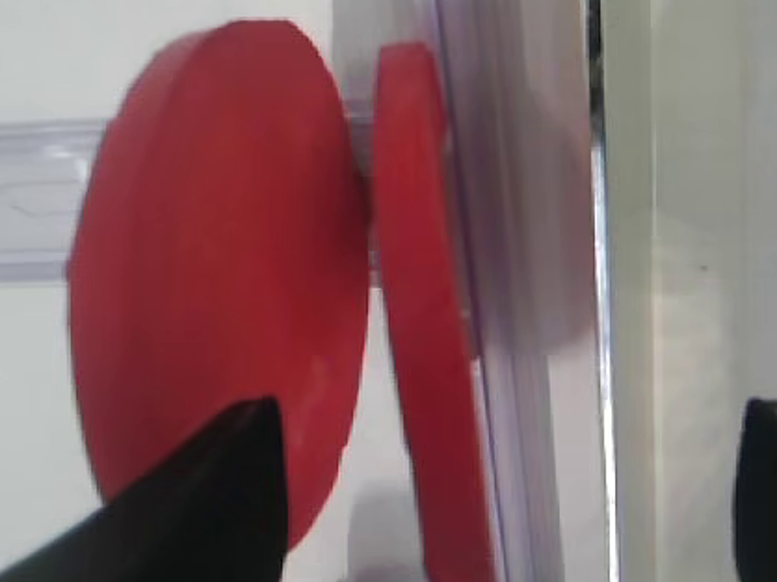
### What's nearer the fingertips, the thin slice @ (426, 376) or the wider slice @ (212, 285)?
the thin slice

